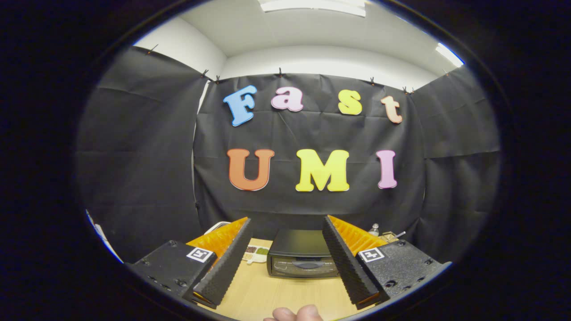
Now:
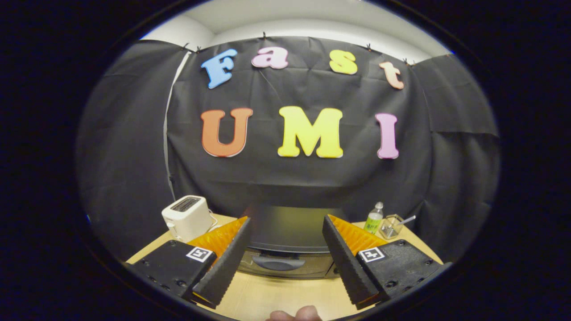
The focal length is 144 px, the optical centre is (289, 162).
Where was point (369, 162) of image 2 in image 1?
[371, 192]
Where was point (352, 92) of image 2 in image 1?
[357, 133]
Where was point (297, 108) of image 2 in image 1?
[312, 151]
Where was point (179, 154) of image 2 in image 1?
[206, 184]
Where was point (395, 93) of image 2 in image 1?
[394, 128]
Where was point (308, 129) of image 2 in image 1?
[320, 168]
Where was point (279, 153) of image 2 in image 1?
[297, 189]
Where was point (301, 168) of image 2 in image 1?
[315, 200]
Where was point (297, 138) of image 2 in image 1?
[312, 176]
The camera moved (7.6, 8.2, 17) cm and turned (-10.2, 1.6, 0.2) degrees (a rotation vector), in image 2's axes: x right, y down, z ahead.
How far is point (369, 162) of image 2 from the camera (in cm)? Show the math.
In image 1: (371, 192)
Lens distortion: too large to triangulate
Estimated depth ≈ 71.9 cm
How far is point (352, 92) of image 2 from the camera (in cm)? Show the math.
In image 1: (357, 133)
Lens distortion: too large to triangulate
Estimated depth ≈ 70.5 cm
